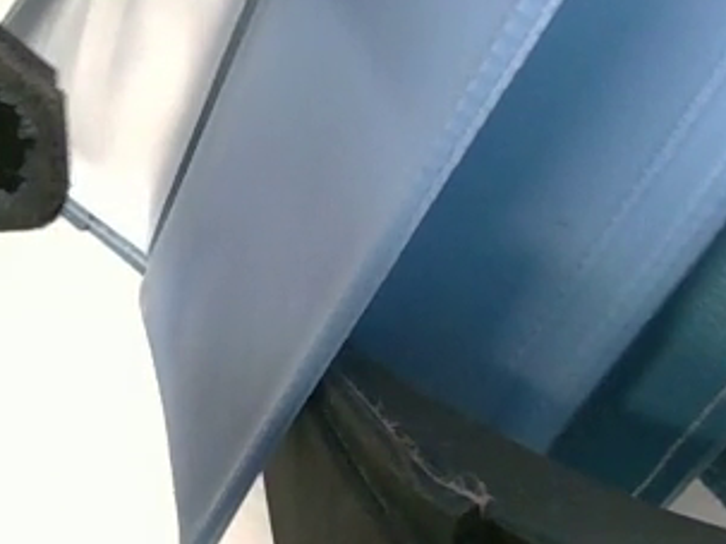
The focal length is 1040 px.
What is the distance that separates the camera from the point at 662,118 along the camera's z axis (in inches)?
5.06

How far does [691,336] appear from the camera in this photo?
142 millimetres

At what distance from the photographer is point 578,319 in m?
0.139

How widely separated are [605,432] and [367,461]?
0.205 feet

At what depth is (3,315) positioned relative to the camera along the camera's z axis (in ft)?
0.708

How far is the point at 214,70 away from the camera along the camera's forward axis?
169 millimetres

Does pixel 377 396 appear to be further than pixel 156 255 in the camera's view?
No

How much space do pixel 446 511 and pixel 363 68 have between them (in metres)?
0.058

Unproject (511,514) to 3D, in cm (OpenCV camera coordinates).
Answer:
(1.0, 1.7, 8.0)

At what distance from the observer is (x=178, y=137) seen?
0.177 meters

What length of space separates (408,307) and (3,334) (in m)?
0.109

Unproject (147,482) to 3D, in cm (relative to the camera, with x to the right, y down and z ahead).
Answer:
(-4.3, 4.2, 20.5)

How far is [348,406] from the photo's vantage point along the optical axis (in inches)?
4.19

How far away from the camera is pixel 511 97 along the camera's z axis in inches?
5.39

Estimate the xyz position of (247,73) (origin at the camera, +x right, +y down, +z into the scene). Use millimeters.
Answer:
(-17, -30, 157)

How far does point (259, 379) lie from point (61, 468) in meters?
0.111

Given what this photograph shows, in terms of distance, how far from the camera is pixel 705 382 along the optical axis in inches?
5.61

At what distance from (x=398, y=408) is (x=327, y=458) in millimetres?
11
